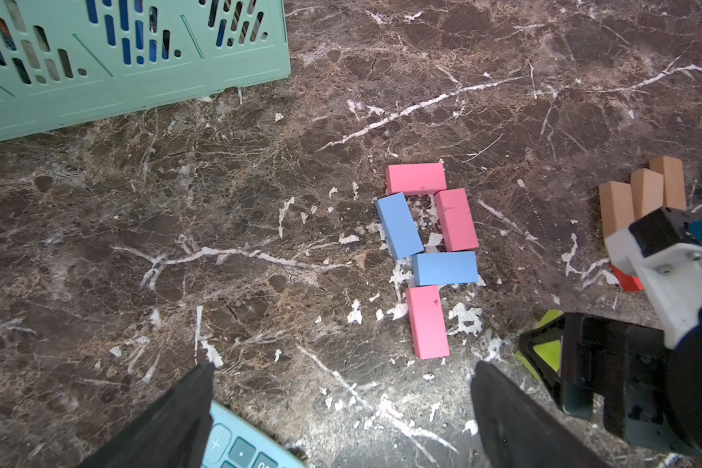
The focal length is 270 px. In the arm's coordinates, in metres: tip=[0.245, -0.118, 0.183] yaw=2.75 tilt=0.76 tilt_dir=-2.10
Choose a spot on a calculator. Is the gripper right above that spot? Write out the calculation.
Calculator: at (240, 447)
Spot straight below the gripper: (320, 333)
Offset right in the image: about -0.064 m
Offset up in the image: about -0.081 m
Image right, in the arm's axes = (cos(yaw), sin(yaw)) = (cos(2.75), sin(2.75)) = (-0.924, 0.382)
Image up, in the arm's axes = (-sin(yaw), cos(yaw)) = (-0.382, -0.924)
Move = offset right * image right + offset up * image up = -0.064 * (-0.924, 0.382) + (-0.081) * (-0.382, -0.924) = (0.090, 0.050) m
New position = tip + move = (0.245, -0.118) + (0.090, 0.050) = (0.335, -0.068) m
Distance to move = sqrt(0.090^2 + 0.050^2) = 0.103 m
Lined up (within 0.02 m)? 0.103 >= 0.02, so no
